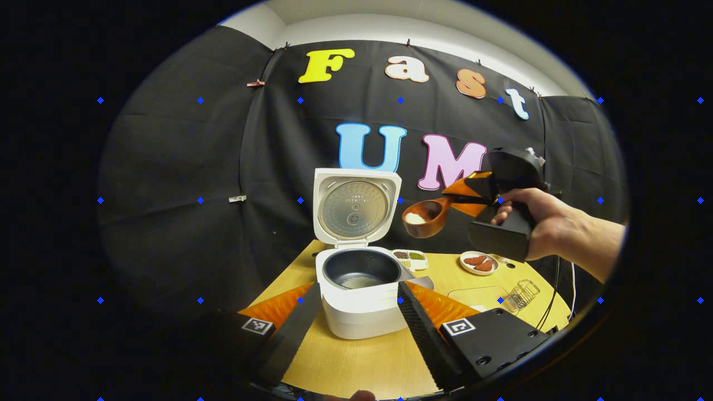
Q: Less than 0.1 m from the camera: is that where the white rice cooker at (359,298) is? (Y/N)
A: N
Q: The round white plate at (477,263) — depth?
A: Somewhere near 0.647 m.
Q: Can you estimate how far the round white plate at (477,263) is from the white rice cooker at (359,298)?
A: Best guess: 0.672 m.
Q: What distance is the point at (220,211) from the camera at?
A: 0.652 m, roughly.
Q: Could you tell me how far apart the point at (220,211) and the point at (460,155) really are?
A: Approximately 1.201 m.
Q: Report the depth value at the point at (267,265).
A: Roughly 0.883 m from the viewpoint.
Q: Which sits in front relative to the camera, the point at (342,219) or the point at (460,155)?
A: The point at (342,219), by the look of it.
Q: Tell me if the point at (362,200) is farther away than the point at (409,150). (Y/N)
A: N
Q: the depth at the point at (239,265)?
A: The depth is 0.750 m.
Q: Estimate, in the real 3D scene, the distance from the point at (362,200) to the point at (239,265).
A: Somewhere around 0.796 m.
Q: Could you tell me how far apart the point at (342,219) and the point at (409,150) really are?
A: I get 0.523 m.
